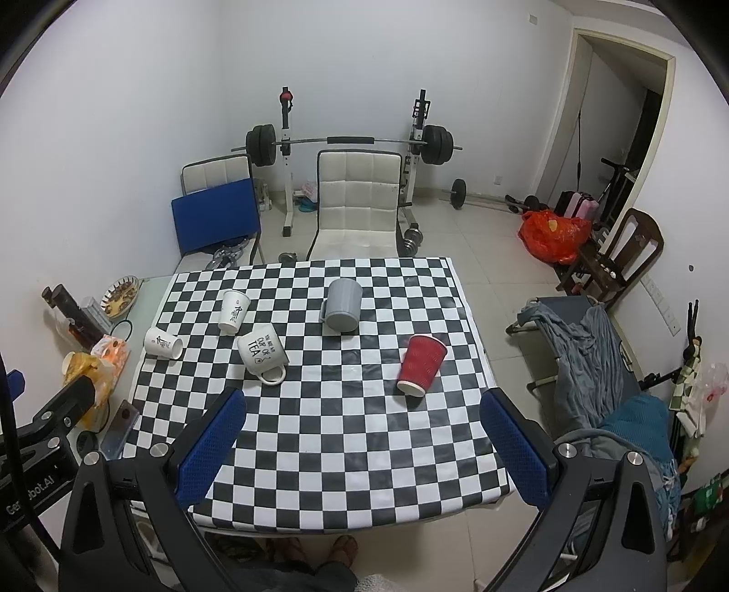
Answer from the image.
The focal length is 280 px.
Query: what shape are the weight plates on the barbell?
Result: round discs
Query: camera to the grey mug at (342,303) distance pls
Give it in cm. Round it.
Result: about 63 cm
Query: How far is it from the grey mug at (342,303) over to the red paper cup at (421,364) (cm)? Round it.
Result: about 22 cm
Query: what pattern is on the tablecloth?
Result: black and white checks
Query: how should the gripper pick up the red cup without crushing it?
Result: grip the sides gently
